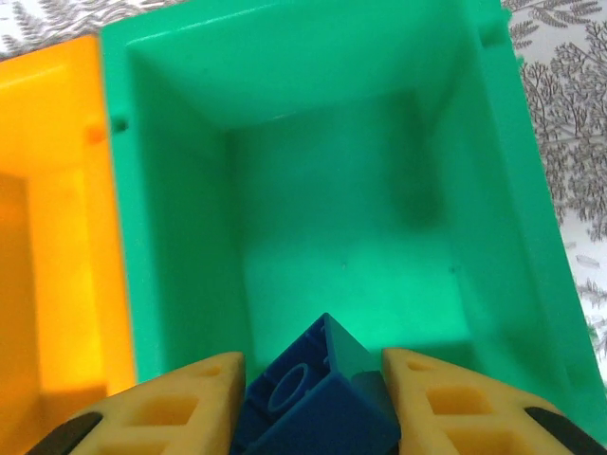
Input: Of the spot at (48, 105) and the blue lego near (318, 398), which sits deeper in the scene? Use a full sentence.
Output: Ranking the spot at (48, 105) and the blue lego near (318, 398) by depth, the farther comes out as the spot at (48, 105).
Input: Distance between the spot at (532, 23) and the spot at (240, 43) please
Answer in centimetres. Use a full sentence.
Output: The Euclidean distance from the spot at (532, 23) to the spot at (240, 43) measures 14.1 centimeters.
Input: In this picture, how far from the camera is the green bin near (180, 237)? Answer in centimetres. Use a full sentence.
Output: Relative to the camera, the green bin near (180, 237) sits at a depth of 12.6 centimeters.
Input: The spot at (532, 23) vs the spot at (240, 43), which is nearer the lens? Use a full sentence.
Output: Depth-wise, of the spot at (532, 23) and the spot at (240, 43), the nearer is the spot at (240, 43).
Input: ok so the spot at (393, 265) and the spot at (463, 42), which one is further away from the camera in this shot
Use a full sentence.
Output: Ranking the spot at (393, 265) and the spot at (463, 42) by depth, the farther comes out as the spot at (393, 265).
Input: Estimate the distance between the camera and the spot at (567, 296). Answer in centimetres. Use a full sentence.
Output: From the viewpoint of this photo, the spot at (567, 296) is 9.0 centimeters away.
